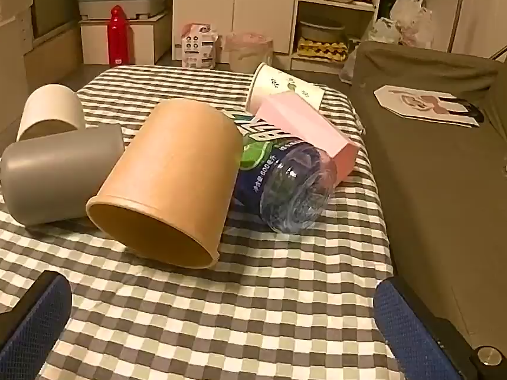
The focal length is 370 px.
Switching sharp focus from the tan cup near (x=163, y=201) to the paper cup near (x=52, y=111), should the focus distance move nearer or farther? Farther.
Looking at a see-through print of this image from behind, is the tan cup near (x=163, y=201) to the right or left of the paper cup near (x=52, y=111)? Left.
If the image is cropped to the columns between its right edge and the tan cup near (x=163, y=201)'s center, is the paper cup near (x=52, y=111)'s center inside the crop? No.
